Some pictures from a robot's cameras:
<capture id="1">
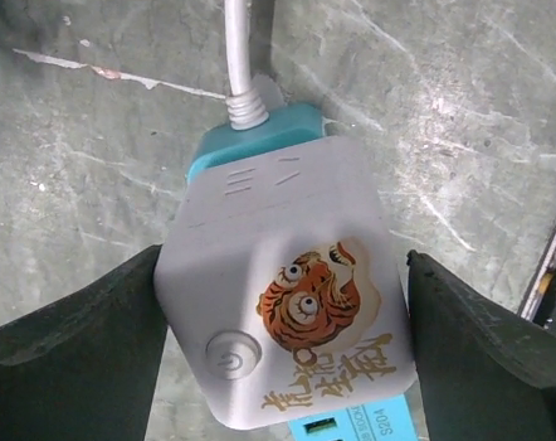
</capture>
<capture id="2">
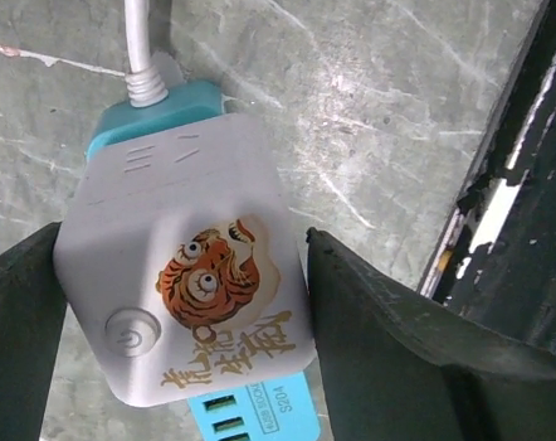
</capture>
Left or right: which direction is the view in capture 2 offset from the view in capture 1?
Right.
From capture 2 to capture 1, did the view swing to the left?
Yes.
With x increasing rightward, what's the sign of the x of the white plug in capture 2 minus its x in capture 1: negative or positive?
Negative.
